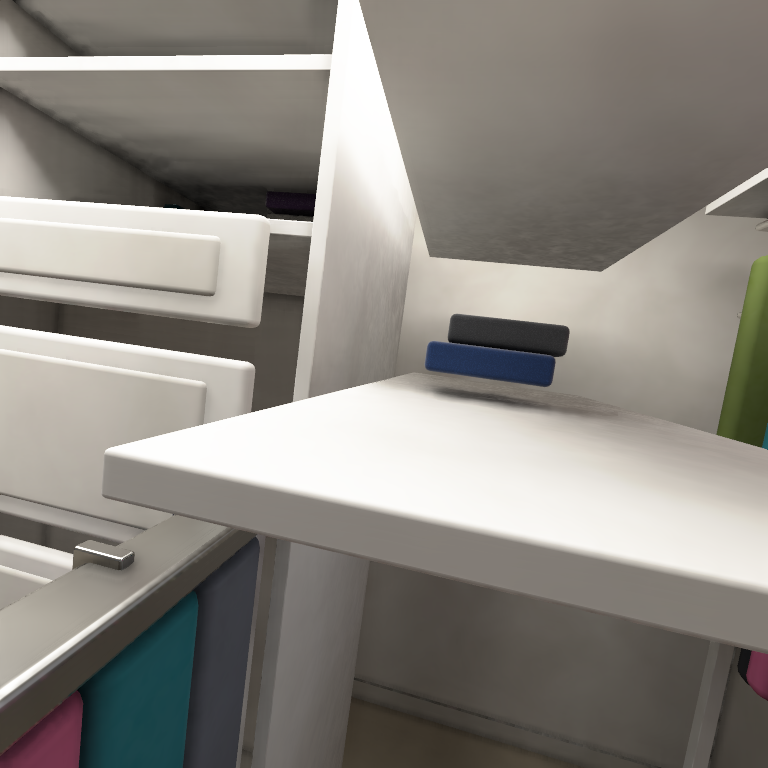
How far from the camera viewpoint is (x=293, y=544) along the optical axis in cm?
60.9

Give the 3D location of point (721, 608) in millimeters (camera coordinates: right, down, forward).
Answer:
(114, 76, 130)

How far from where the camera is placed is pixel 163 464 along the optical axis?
16.9 cm

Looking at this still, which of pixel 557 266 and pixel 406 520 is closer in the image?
pixel 406 520

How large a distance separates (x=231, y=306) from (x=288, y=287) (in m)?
0.671

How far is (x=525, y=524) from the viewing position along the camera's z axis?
15.2 cm

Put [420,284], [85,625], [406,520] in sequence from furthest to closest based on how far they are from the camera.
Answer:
1. [420,284]
2. [85,625]
3. [406,520]

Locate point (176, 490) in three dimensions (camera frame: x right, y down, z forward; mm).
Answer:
(-91, 47, 168)

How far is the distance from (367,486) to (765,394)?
1.182 meters

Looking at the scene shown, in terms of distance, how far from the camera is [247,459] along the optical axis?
0.186 meters

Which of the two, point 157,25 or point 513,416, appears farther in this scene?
point 157,25

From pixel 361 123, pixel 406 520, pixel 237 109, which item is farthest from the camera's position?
pixel 237 109

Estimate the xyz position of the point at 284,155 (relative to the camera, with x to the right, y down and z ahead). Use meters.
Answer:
(-0.218, -0.502, 0.846)

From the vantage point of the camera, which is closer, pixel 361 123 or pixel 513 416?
pixel 513 416

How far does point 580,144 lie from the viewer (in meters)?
0.579

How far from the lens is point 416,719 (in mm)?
1814

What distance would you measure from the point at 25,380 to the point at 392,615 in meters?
1.759

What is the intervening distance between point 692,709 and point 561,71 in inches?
92.36

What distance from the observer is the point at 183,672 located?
367 millimetres

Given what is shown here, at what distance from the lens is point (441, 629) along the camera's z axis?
5.893 feet

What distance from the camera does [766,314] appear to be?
907 mm

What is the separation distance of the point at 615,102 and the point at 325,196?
39.0cm

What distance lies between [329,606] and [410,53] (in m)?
1.030
